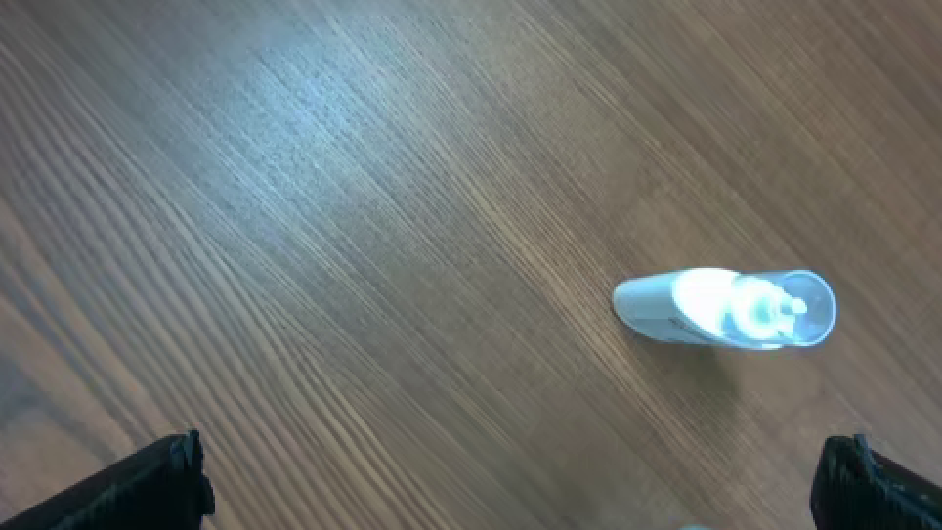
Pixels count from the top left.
Moving forward 27 cm along where it's aimed, does the hand stay short of the white bottle @ (704, 304)? (Y/N)
=> N
Right or left: which way to slide the gripper toward the white bottle @ (704, 304)?
=> right
